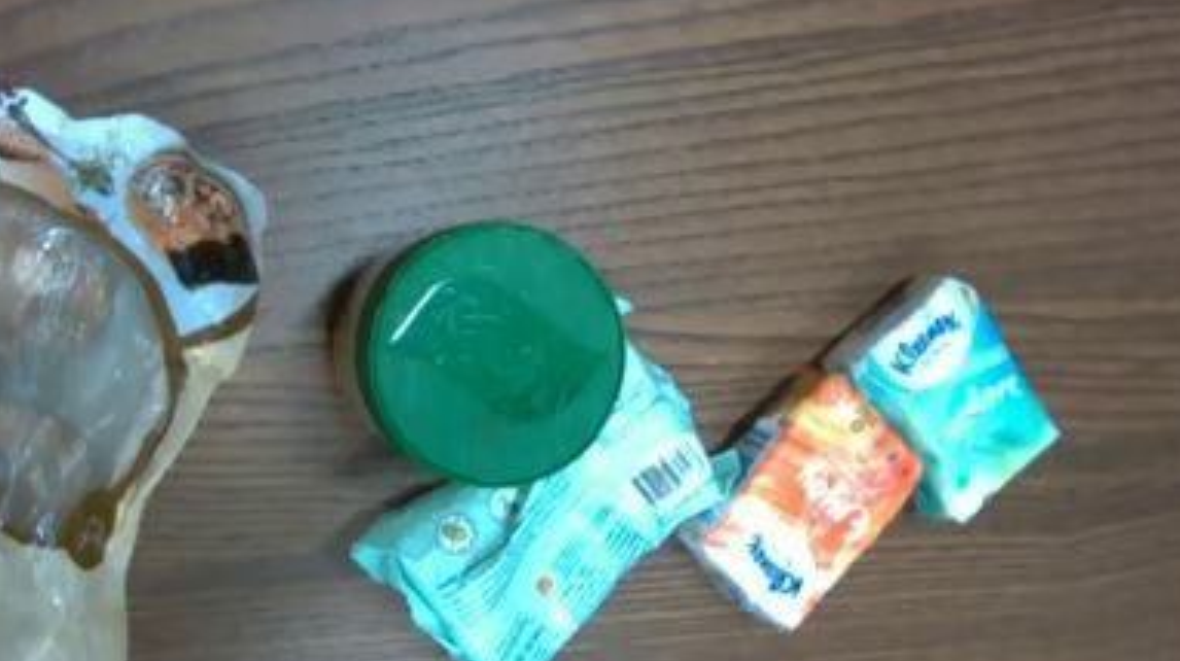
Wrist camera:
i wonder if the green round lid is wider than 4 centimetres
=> Yes.
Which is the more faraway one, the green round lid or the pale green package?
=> The pale green package.
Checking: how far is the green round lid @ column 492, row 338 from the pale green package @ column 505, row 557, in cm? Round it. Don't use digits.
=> Eight centimetres.
